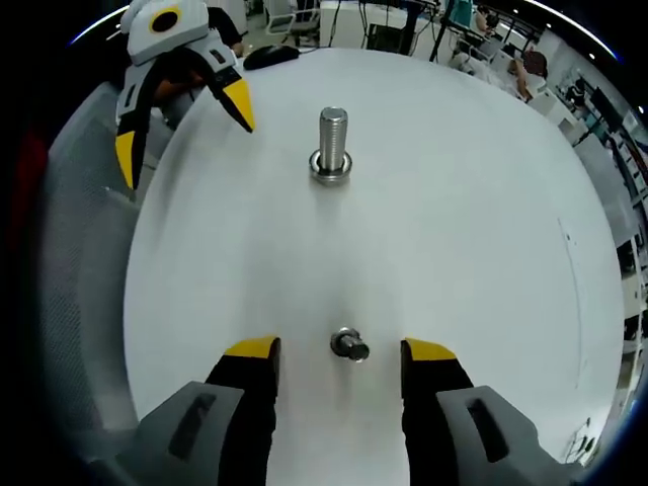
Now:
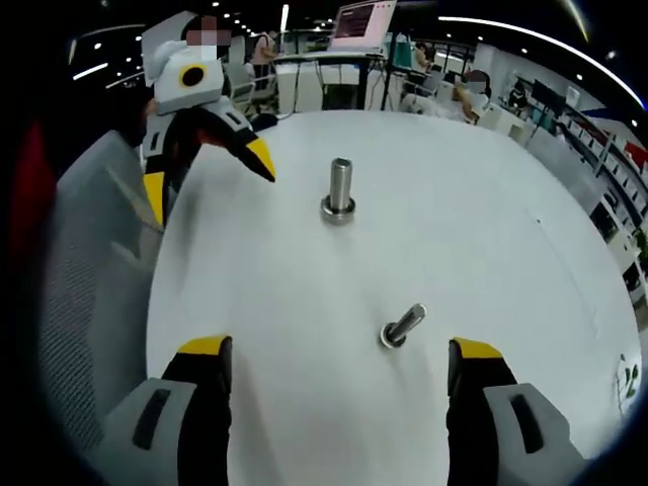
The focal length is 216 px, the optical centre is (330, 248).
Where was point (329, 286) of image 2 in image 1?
[297, 266]
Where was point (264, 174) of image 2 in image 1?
[242, 123]
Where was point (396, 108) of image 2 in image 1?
[444, 63]
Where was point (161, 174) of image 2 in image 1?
[132, 134]
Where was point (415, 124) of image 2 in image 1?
[461, 82]
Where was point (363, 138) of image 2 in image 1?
[392, 86]
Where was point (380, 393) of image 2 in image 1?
[320, 394]
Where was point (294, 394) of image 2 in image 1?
hidden
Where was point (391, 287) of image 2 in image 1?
[367, 282]
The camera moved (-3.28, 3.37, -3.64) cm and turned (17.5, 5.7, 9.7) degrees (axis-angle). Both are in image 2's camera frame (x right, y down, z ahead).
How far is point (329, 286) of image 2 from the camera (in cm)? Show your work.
Match in image 1: (297, 266)
Lens distortion: small
Without the rotation = (297, 266) rotated by (-17.5, -5.7, -9.7) degrees = (281, 345)
Parallax in y = 345 - 286 = 59 px
Pixels from centre = 345 - 248 = 97 px
Depth = (focal length * move down - pixels from centre * move ahead) / parallax = (216 * 3.37 - 97 * (-3.64)) / 59 = (727.92 - (-353.08)) / 59 = 1081 / 59 = 18.3 cm
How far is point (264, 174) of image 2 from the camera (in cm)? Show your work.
Match in image 1: (242, 123)
Lens distortion: too large to triangulate
Depth by eye ~ 19.5 cm
